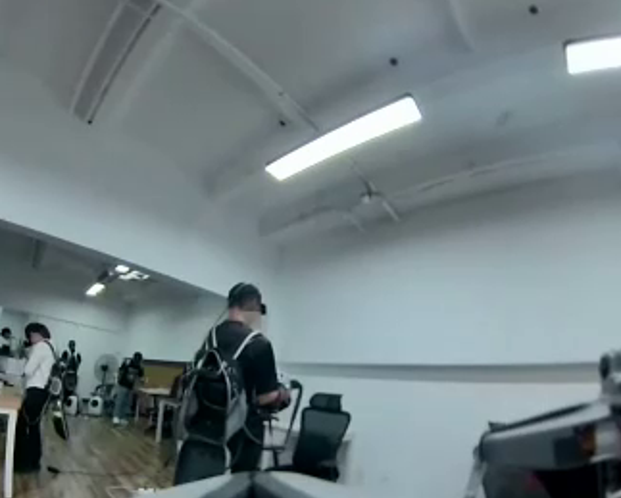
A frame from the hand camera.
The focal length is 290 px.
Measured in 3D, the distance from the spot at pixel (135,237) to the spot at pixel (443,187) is 305 centimetres.
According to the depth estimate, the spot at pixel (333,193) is 351 centimetres from the camera.
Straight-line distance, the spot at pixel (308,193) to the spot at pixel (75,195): 249 centimetres.
